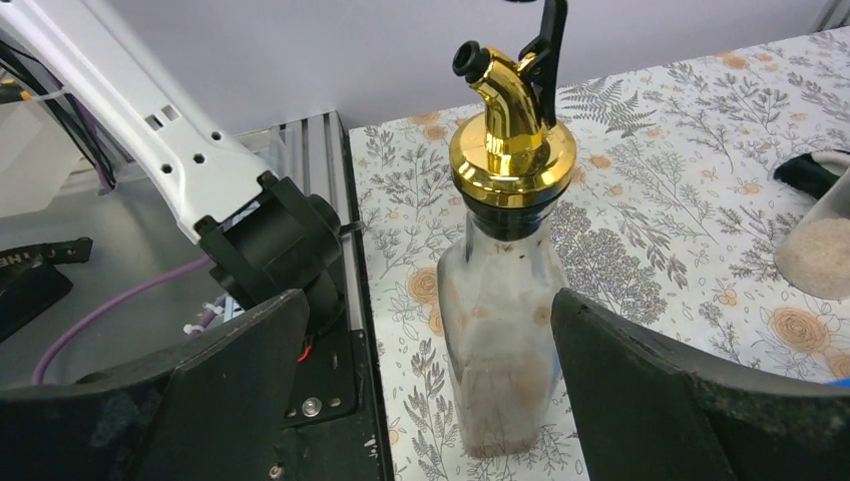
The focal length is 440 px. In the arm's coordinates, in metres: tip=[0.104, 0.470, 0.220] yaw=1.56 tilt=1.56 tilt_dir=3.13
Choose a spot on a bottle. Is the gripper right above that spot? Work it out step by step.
Bottle: pixel (511, 147)
Spot straight below the gripper: (460, 454)
Offset right in the image ~ 0.028 m
Offset up in the image ~ 0.010 m
Image right, in the arm's axes = (cos(yaw), sin(yaw)) = (cos(1.56), sin(1.56)) = (0.011, 1.000)
Image up, in the arm's axes = (-sin(yaw), cos(yaw)) = (-1.000, 0.011)
Move = offset right * image right + offset up * image up = 0.028 * (0.011, 1.000) + 0.010 * (-1.000, 0.011) = (-0.010, 0.028) m
Target = tip + move = (0.104, 0.470) + (-0.010, 0.028) = (0.094, 0.498) m
Length of the move = sqrt((-0.010)**2 + 0.028**2) = 0.030 m
Lined up (within 0.02 m)? 0.030 >= 0.02, so no
